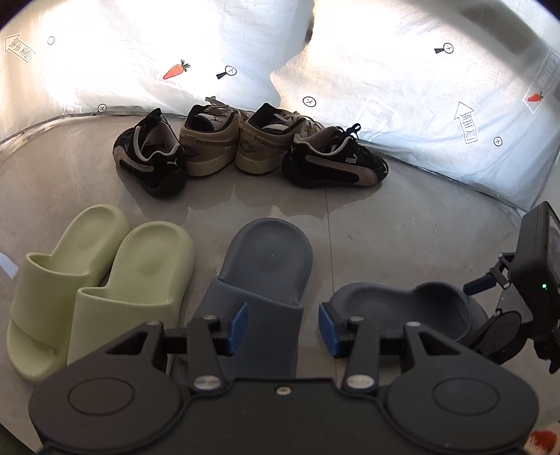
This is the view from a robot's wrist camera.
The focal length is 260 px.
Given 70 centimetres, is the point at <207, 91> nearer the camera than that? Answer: Yes
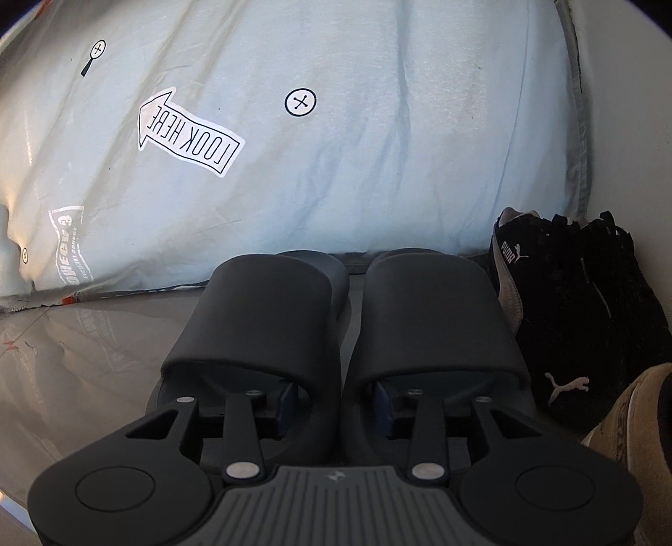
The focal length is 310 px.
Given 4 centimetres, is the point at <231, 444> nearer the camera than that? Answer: No
